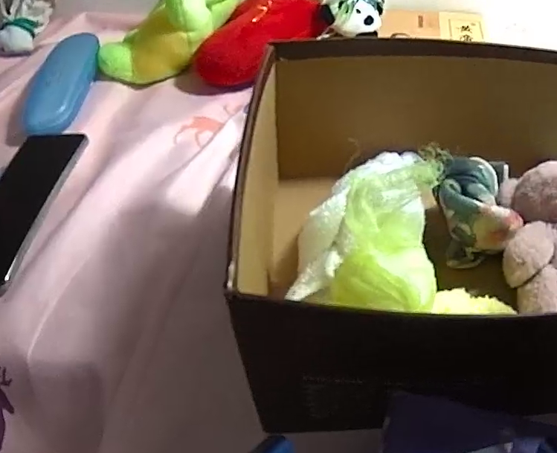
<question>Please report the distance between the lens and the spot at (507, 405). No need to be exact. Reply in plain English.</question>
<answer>23 cm or so.</answer>
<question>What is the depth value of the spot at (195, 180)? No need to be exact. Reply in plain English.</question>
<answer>43 cm or so.</answer>
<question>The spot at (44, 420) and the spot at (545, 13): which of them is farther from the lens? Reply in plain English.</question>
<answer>The spot at (545, 13) lies farther out.</answer>
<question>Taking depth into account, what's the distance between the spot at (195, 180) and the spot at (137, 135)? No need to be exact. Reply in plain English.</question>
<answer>Roughly 10 cm.</answer>
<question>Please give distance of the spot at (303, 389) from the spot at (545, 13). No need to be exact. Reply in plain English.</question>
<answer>It's about 57 cm.</answer>
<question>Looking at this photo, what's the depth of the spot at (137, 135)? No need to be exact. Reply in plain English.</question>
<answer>Somewhere near 49 cm.</answer>
